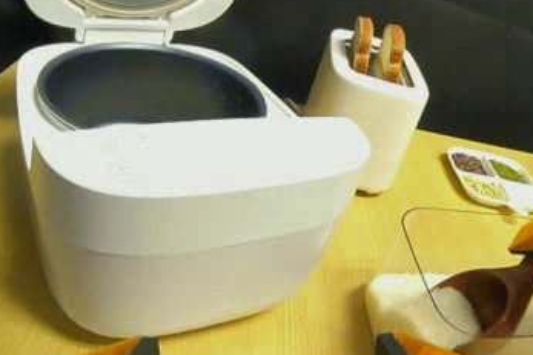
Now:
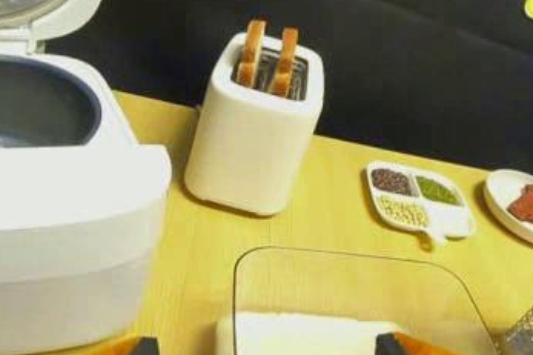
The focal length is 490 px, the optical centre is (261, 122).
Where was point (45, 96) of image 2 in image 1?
[191, 81]
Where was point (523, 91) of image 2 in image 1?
out of view
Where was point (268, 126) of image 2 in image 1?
[387, 110]
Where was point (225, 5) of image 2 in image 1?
[312, 4]
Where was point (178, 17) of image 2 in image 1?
[269, 15]
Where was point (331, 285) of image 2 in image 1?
[463, 242]
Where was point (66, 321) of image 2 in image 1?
[261, 283]
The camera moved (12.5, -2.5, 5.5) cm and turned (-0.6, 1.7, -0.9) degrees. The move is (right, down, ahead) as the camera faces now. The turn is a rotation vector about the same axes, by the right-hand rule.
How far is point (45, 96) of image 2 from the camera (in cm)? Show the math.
Match in image 1: (191, 81)
Lens distortion: too large to triangulate
Estimated depth ≈ 44.8 cm
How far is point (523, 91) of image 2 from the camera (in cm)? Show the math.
Match in image 1: out of view, so can't triangulate
Estimated depth ≈ 89.7 cm
